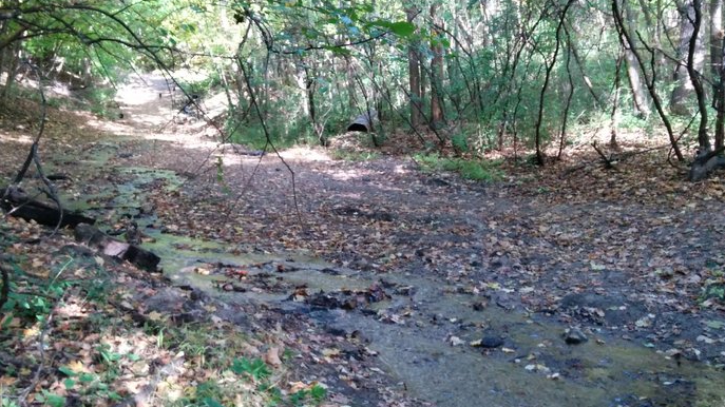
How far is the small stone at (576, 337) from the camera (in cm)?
635.5
